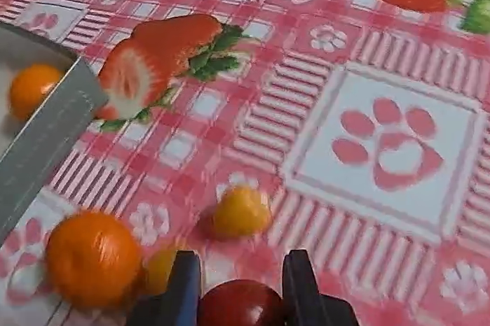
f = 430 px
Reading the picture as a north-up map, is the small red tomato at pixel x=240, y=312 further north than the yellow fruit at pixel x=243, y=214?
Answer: no
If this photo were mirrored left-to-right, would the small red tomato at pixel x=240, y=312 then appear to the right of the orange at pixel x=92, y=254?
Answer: no
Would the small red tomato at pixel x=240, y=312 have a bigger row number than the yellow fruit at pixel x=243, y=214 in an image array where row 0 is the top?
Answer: yes
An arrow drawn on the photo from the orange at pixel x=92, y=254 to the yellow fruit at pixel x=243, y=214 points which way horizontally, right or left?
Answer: right
